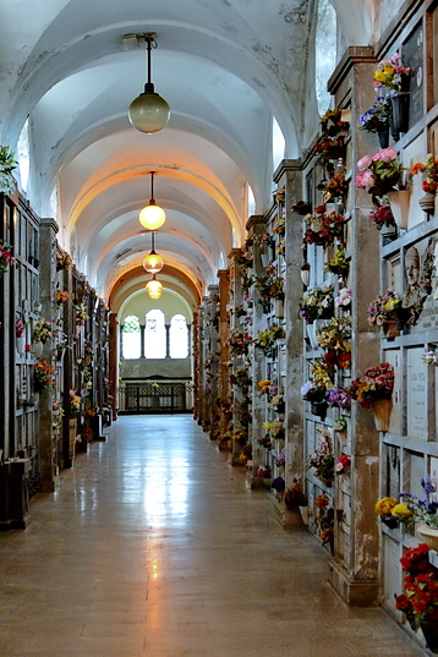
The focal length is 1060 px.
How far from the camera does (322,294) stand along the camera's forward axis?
358 inches

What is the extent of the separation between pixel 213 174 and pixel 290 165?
30.5ft

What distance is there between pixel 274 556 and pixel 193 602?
212cm

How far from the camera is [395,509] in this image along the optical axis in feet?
20.3

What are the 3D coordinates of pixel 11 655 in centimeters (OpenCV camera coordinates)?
(-121, 190, 624)

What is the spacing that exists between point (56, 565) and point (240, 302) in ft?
36.7

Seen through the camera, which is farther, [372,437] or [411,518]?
[372,437]

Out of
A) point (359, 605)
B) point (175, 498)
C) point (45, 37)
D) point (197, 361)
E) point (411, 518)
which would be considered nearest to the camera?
point (411, 518)

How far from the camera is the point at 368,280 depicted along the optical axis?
7.77m

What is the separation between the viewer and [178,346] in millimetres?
44992

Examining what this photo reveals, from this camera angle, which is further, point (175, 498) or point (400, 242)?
point (175, 498)

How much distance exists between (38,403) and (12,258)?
355 cm

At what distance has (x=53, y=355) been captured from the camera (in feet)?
51.4

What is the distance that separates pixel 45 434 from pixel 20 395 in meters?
2.29

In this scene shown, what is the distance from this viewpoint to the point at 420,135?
21.3 ft

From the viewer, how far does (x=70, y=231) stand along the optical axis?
68.7 ft

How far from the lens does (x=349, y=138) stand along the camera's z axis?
26.6 ft

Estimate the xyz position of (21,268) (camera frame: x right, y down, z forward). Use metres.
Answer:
(-2.52, -0.76, 13.30)

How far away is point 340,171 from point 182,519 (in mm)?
5115

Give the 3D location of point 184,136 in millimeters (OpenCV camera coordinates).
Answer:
(-653, -3615, 19678)

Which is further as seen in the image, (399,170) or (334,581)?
(334,581)

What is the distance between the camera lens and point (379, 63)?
755 centimetres

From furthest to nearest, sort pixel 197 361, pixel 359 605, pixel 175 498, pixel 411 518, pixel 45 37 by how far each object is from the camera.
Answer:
pixel 197 361, pixel 175 498, pixel 45 37, pixel 359 605, pixel 411 518
